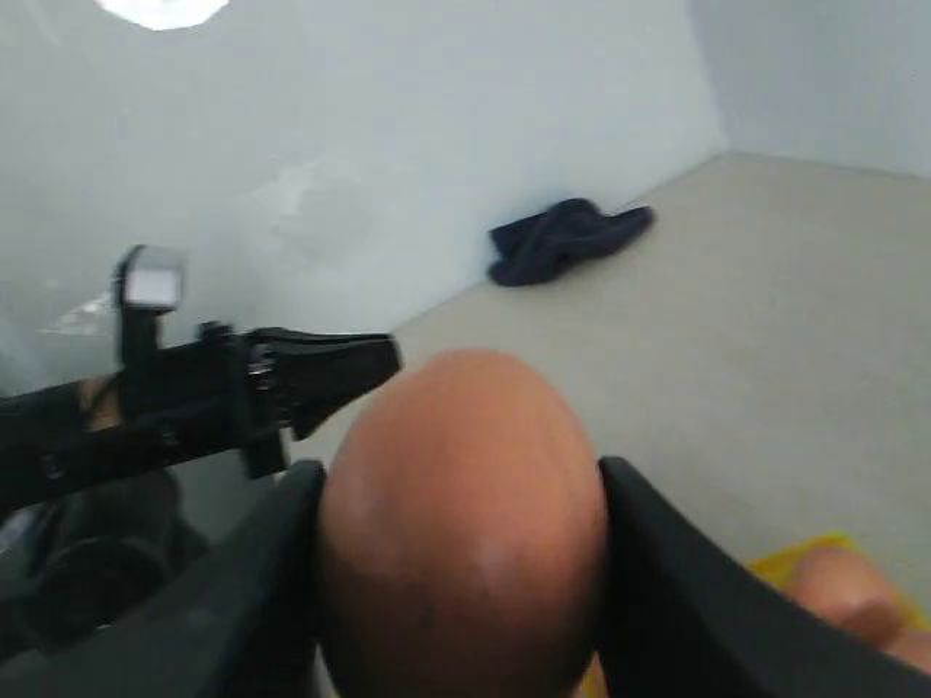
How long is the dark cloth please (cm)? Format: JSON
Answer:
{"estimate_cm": 21.1}
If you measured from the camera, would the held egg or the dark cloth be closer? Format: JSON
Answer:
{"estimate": "held egg"}
